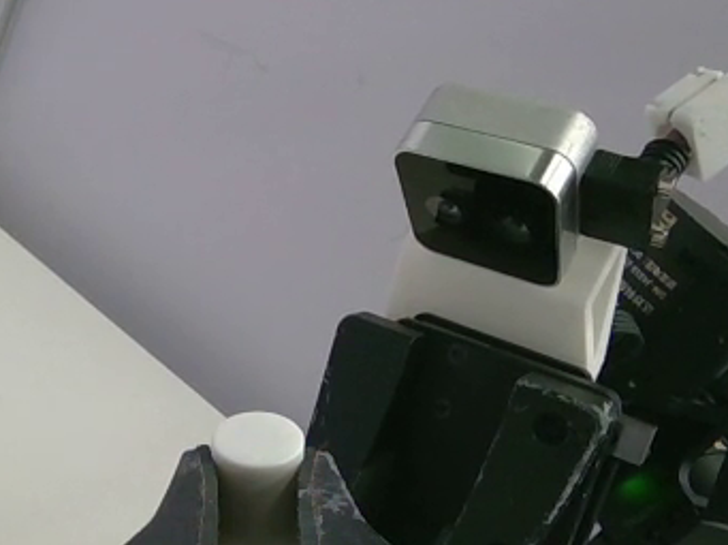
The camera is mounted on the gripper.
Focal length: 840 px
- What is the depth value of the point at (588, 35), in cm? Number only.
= 71.1
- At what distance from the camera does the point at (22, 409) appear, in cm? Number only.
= 67.0
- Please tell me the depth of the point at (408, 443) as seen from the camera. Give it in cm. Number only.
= 21.9
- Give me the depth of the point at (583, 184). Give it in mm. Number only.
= 202
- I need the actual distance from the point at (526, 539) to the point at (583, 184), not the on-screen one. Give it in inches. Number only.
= 3.2
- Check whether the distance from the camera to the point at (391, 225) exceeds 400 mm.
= Yes
